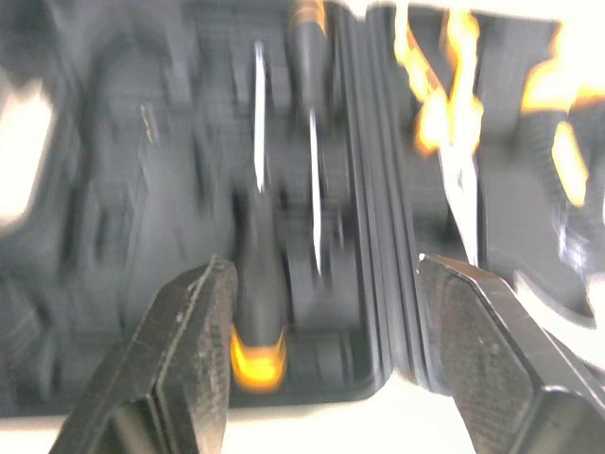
> Say the depth of the spot at pixel [484, 222]. (in centimeters)
Approximately 17.9 cm.
> Which is nearer to the camera, would you say: the spot at pixel [201, 26] or the spot at pixel [192, 206]?
The spot at pixel [192, 206] is the nearer one.
> please estimate depth for the spot at pixel [47, 291]
(in centimeters)
Maybe 15.5 cm.
